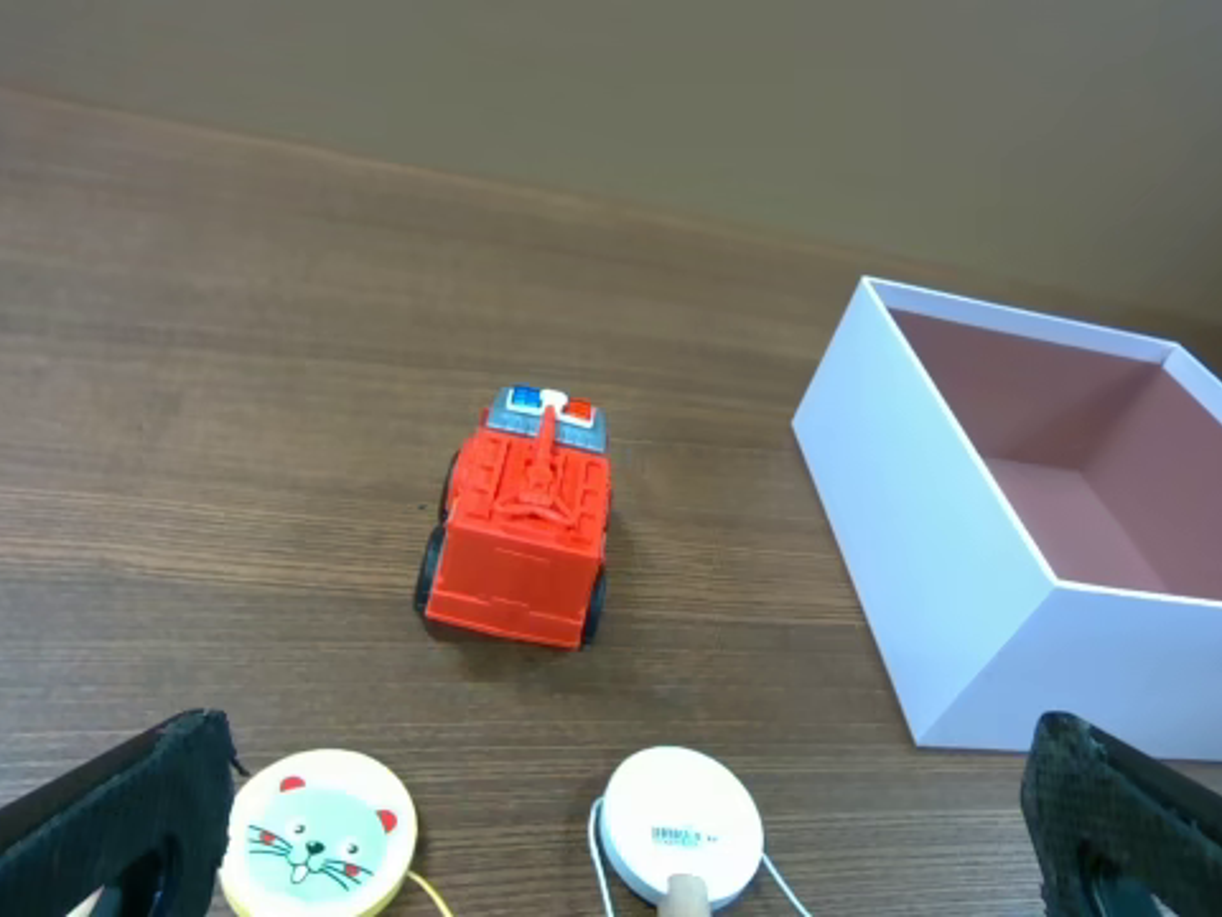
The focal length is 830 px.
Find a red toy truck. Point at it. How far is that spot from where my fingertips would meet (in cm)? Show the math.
Where the fingertips would meet: at (624, 753), depth ~ 9.5 cm
Red toy truck: at (510, 582), depth ~ 25.1 cm
Ahead = object depth - fingertip depth = 25.1 - 9.5 = 15.6 cm
Right of the fingertips ~ -3.6 cm
Down from the fingertips ~ 0.3 cm
Straight-line distance = sqrt(ahead**2 + right**2 + down**2) = sqrt(15.6**2 + (-3.6)**2 + 0.3**2) = 16.0 cm
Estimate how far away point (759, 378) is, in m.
0.48
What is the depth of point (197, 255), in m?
0.42
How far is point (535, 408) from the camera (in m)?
0.28
